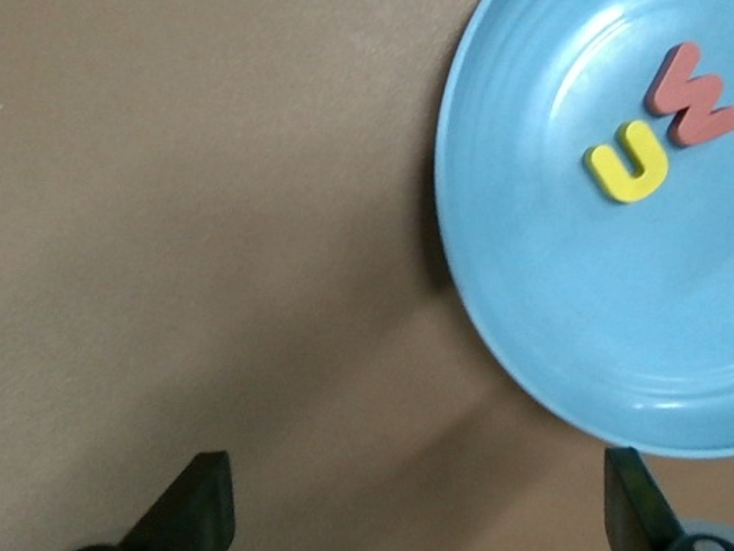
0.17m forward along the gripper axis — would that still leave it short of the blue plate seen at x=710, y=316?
No.
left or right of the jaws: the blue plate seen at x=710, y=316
right
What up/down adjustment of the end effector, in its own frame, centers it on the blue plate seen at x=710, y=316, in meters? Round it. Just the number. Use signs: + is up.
0.02
